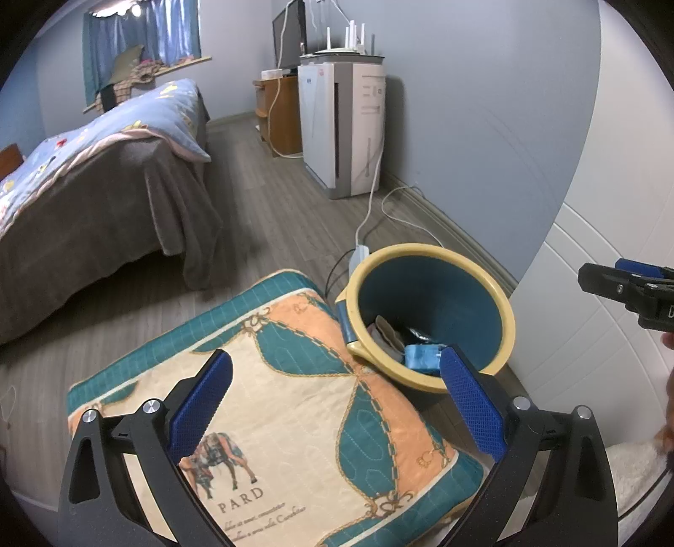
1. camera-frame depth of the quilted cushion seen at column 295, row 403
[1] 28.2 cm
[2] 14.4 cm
1
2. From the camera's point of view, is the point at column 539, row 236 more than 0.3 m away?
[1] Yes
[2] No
1
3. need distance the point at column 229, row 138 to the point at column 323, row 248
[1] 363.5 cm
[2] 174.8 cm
2
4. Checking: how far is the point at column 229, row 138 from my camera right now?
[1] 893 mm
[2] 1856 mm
2
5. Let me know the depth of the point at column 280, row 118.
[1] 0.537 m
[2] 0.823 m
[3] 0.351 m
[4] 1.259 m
4
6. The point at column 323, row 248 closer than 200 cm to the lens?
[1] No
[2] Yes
2
